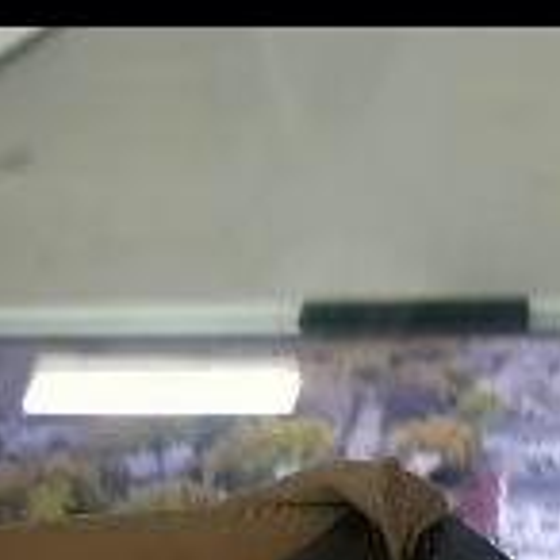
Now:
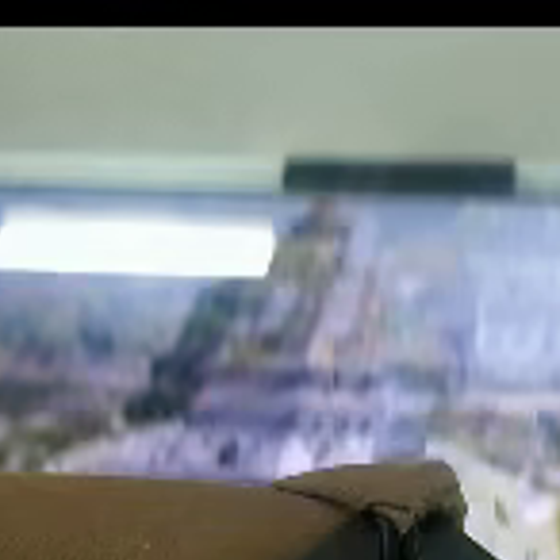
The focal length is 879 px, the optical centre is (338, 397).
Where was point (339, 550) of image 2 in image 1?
on the gripper
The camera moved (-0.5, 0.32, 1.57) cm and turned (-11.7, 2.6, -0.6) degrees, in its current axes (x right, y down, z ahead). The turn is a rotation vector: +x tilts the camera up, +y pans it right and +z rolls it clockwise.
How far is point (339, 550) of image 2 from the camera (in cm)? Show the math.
Same point in image 1: it moves with the camera, so can't triangulate
Depth ≈ 14.0 cm
